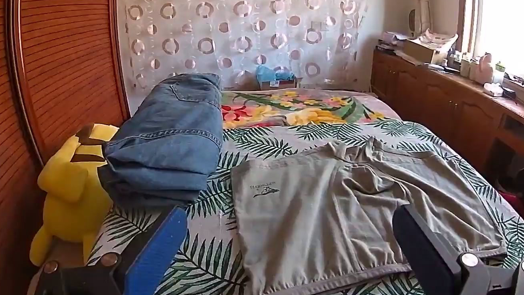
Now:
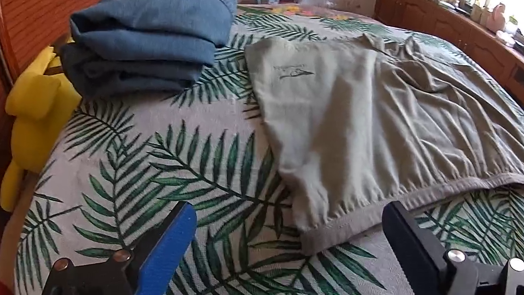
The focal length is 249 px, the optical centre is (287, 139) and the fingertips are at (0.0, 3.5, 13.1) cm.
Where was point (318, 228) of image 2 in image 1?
out of view
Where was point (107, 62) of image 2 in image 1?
[134, 188]
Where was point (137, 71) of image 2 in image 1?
[155, 194]
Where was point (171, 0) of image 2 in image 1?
[173, 146]
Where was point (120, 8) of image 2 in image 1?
[140, 155]
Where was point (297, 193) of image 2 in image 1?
[249, 279]
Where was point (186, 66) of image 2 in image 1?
[187, 191]
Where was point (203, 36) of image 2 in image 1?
[197, 171]
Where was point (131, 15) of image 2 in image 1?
[148, 159]
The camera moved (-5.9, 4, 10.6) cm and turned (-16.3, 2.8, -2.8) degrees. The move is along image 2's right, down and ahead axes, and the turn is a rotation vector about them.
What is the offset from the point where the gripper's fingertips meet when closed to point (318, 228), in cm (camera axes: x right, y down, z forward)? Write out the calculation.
Match in image 1: out of view, so can't triangulate
Depth ≈ 11.8 cm
Right of the camera ≈ 1.5 cm
Down from the camera ≈ 4.4 cm
From the fingertips = (right, down, depth) - fingertips = (1.5, 4.4, 11.8) - (0.0, 3.5, 13.1) = (1.5, 0.9, -1.3) cm
Between the fingers? yes
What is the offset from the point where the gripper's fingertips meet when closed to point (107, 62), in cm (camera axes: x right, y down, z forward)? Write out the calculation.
Match in image 1: (134, 188)
Lens distortion: too large to triangulate
Depth ≈ 16.1 cm
Right of the camera ≈ -15.2 cm
Down from the camera ≈ -6.5 cm
From the fingertips = (right, down, depth) - fingertips = (-15.2, -6.5, 16.1) - (0.0, 3.5, 13.1) = (-15.2, -10.0, 3.0) cm
Between the fingers? no
